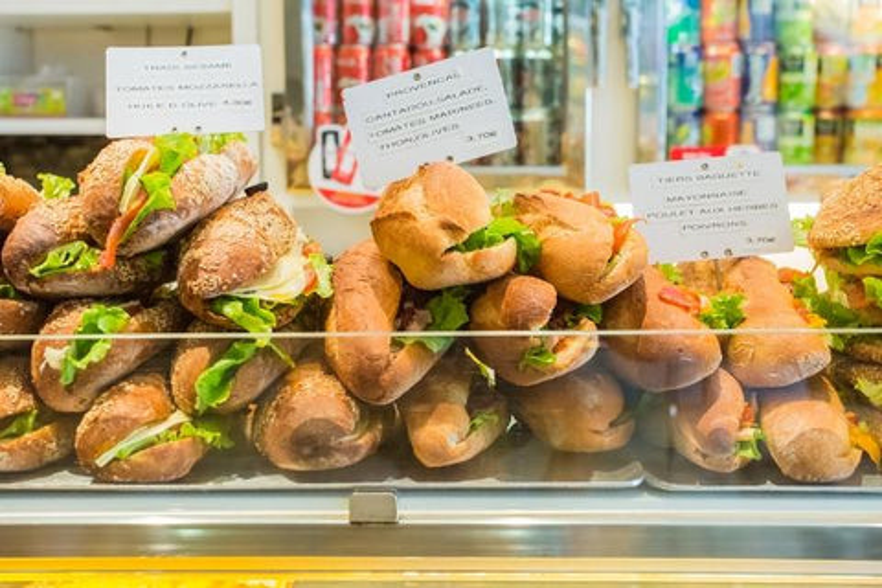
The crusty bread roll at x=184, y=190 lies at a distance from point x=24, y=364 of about fifteen centimetres.
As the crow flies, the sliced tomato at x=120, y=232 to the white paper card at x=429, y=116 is twenty-two centimetres.
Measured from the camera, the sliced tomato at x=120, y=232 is ninety-eight centimetres away.
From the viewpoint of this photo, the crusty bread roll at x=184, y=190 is one hundred centimetres away.
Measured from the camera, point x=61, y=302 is one hundred two centimetres away.
